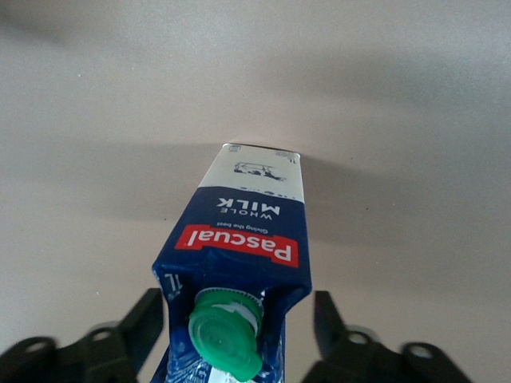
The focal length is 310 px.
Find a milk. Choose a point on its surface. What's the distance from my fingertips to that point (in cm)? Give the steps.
Where the fingertips would meet: pixel (238, 311), depth ≈ 16.4 cm
Milk: pixel (248, 216), depth ≈ 16.5 cm
Forward = object depth - fingertip depth = 16.5 - 16.4 = 0.1 cm
Right of the fingertips ≈ 0.5 cm
Down from the fingertips ≈ -5.1 cm
Total distance = √(forward² + right² + down²) = √(0.1² + 0.5² + (-5.1)²) = 5.1 cm
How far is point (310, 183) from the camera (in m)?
0.309
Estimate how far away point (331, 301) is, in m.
0.143
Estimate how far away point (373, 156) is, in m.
0.292
